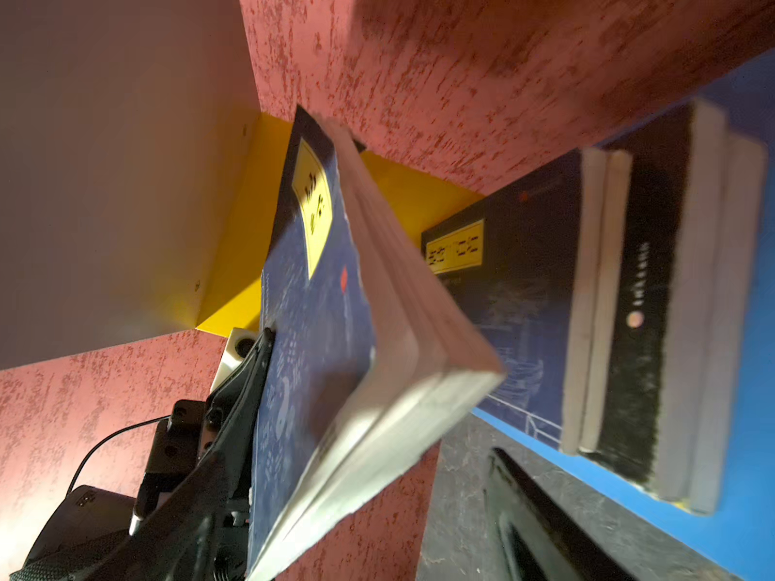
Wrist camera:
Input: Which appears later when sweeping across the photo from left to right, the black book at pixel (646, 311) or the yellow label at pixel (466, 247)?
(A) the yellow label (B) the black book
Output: (B) the black book
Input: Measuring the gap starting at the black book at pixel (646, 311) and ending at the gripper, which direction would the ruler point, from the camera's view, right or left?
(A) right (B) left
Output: (B) left
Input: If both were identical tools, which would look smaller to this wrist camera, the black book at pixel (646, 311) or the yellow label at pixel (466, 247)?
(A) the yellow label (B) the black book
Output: (A) the yellow label
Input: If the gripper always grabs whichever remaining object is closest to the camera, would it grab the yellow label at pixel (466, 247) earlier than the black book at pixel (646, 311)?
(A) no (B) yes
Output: (A) no
